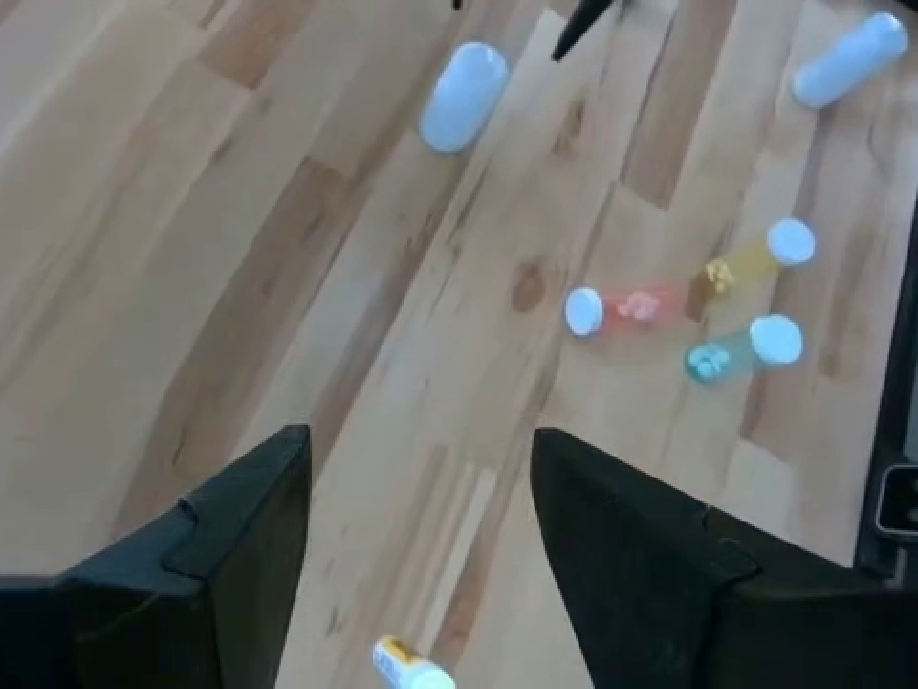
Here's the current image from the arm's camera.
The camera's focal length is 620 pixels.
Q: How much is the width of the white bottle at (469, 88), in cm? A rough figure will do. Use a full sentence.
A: To fit around the white bottle at (469, 88), the fingers should spread 4cm.
